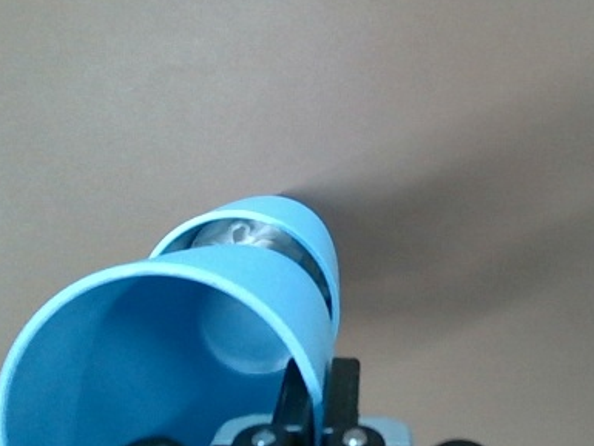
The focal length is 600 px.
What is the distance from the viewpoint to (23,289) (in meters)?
0.36

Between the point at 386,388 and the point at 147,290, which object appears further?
the point at 386,388

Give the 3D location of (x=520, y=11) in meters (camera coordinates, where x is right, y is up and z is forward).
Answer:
(0.117, 0.111, 0.296)

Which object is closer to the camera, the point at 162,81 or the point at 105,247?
the point at 162,81

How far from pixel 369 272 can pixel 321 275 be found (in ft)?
0.29

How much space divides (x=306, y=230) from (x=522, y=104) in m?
0.14

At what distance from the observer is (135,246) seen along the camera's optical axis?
35.0cm

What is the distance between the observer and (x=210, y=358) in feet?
0.83

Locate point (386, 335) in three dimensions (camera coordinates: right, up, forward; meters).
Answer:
(0.051, -0.064, 0.342)

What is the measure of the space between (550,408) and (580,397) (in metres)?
0.02

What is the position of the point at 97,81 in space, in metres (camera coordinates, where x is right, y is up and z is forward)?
(-0.108, 0.078, 0.334)

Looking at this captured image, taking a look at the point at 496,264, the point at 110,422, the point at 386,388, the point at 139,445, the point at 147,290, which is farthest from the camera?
the point at 386,388

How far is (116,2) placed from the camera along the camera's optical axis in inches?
12.75

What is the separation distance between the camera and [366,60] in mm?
312

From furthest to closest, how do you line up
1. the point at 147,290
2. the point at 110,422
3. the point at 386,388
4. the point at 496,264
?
1. the point at 386,388
2. the point at 496,264
3. the point at 147,290
4. the point at 110,422

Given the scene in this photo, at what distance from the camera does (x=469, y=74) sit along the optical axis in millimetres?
306

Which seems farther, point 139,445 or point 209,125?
point 209,125

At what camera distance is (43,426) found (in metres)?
0.17

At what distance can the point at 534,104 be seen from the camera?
0.999 feet

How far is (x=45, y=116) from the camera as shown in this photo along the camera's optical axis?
13.46 inches

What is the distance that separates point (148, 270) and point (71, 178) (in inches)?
8.34

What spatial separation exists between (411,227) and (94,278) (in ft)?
0.66

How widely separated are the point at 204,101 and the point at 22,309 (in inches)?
6.39
